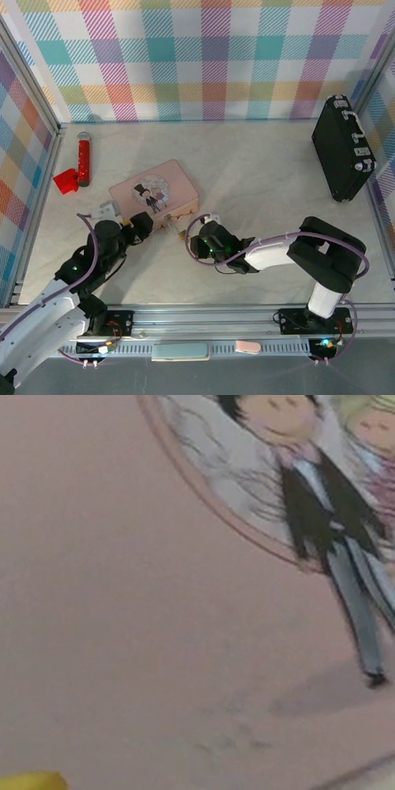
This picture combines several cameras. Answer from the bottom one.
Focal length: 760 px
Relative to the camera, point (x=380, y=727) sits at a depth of 18 cm.
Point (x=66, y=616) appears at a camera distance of 16 cm.
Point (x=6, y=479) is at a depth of 16 cm.
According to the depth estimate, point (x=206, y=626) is 17 cm from the camera.
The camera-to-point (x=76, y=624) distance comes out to 16 cm.
